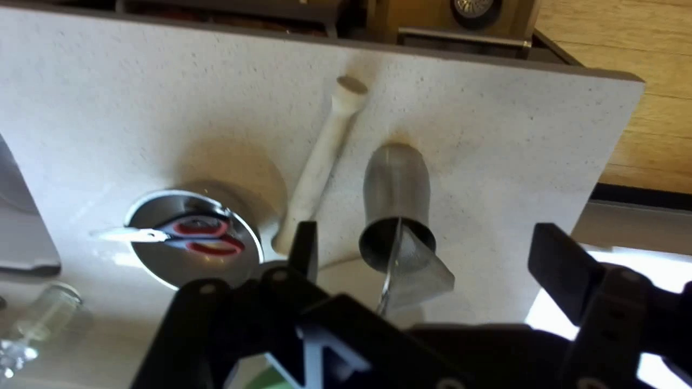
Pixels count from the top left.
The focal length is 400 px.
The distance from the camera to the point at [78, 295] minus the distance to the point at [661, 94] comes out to -53.8 cm.
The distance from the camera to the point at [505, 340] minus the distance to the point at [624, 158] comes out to -139.0 cm.
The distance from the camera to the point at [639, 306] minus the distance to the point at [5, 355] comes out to -67.4 cm.
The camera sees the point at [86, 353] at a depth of 91.1 cm.
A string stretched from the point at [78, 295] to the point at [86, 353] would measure 21.0 cm.
